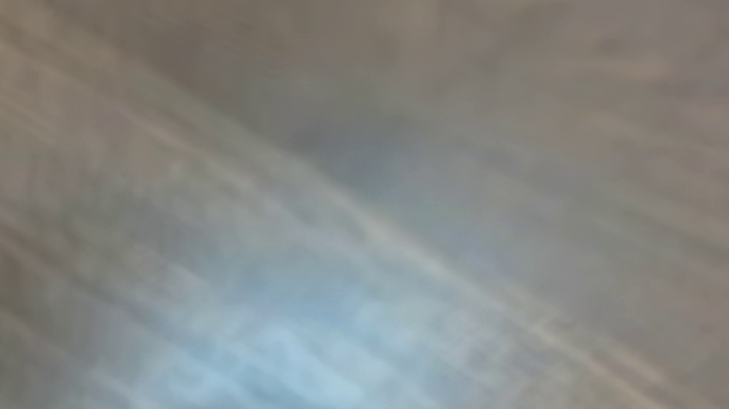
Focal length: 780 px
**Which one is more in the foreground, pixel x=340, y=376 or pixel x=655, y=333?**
Pretty sure it's pixel x=340, y=376.

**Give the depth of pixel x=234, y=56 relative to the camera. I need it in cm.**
About 28.1 centimeters.

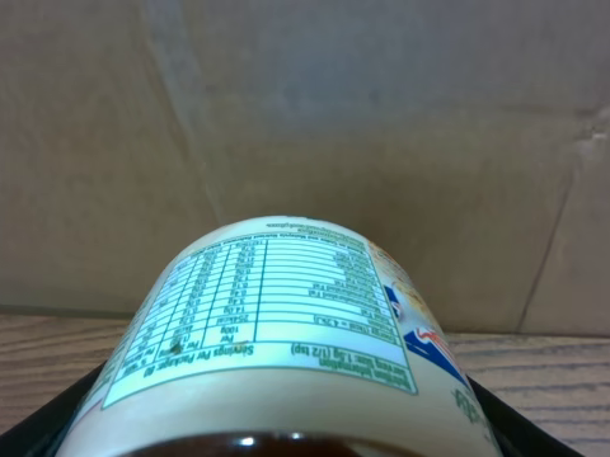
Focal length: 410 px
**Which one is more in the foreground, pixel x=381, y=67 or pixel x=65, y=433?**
Pretty sure it's pixel x=65, y=433.

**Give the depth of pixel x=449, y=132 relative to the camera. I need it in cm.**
About 14.3 centimeters.

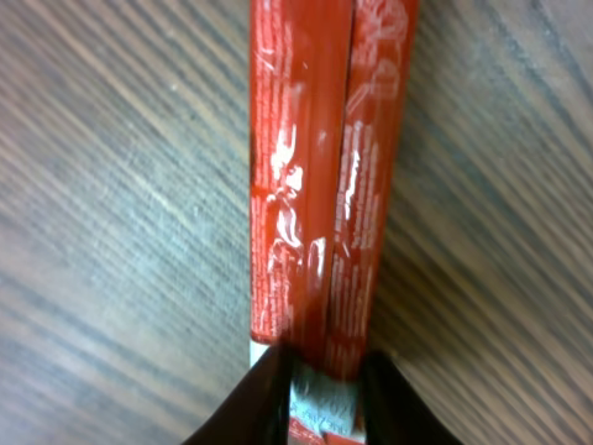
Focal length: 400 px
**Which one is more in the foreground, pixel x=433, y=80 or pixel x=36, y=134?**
Pretty sure it's pixel x=433, y=80.

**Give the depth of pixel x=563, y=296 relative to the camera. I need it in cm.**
About 8.5 centimeters.

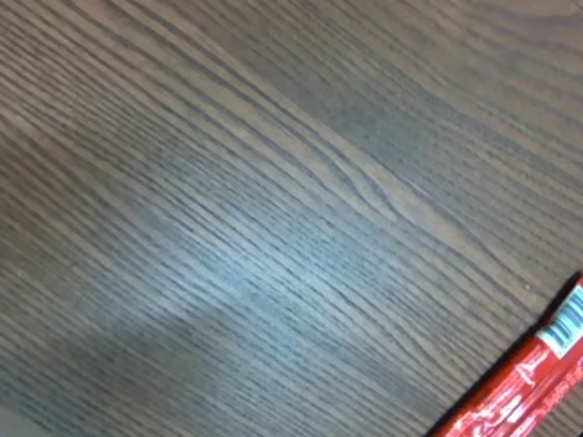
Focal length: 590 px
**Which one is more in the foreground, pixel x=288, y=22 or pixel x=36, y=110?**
Pretty sure it's pixel x=36, y=110.

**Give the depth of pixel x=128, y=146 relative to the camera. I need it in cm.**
About 22.2 centimeters.

